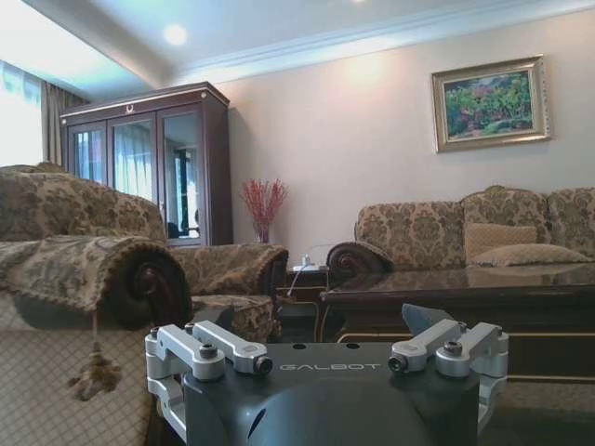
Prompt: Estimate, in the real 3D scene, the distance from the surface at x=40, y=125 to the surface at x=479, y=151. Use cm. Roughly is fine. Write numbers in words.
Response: three hundred seventy-seven centimetres

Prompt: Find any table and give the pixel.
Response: x=465, y=282

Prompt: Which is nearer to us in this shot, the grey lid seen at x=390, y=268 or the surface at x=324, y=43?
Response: not in frame

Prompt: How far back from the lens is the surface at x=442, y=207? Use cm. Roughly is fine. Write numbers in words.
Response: two hundred fifty-seven centimetres

